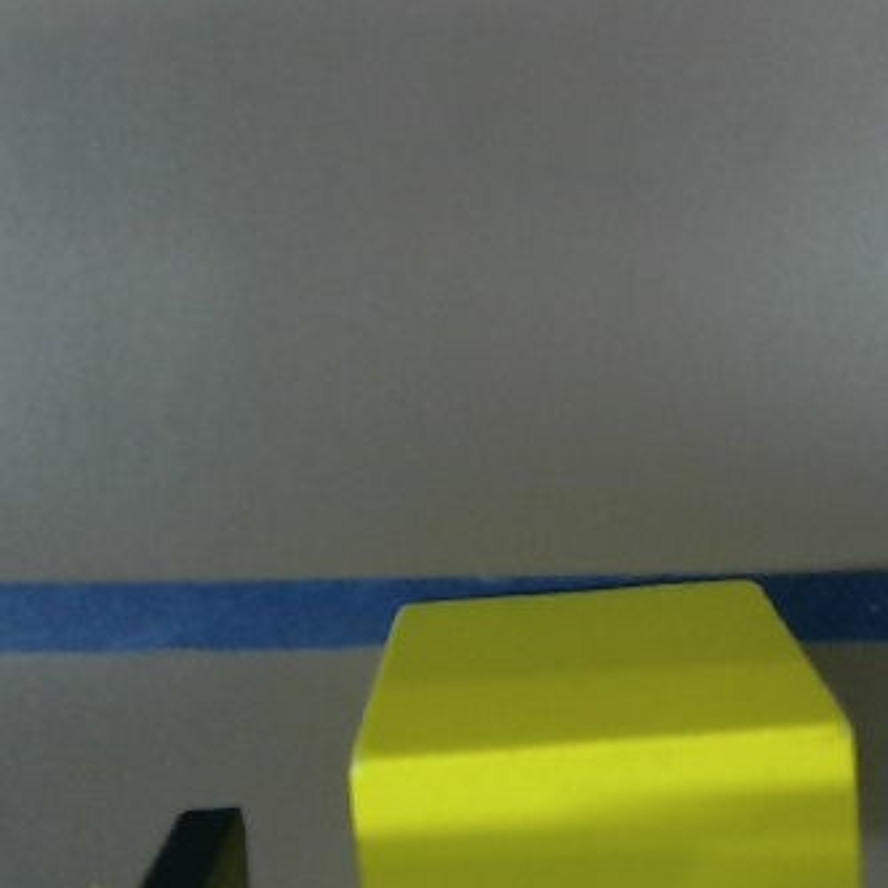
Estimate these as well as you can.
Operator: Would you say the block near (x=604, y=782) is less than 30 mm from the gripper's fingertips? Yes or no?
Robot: No.
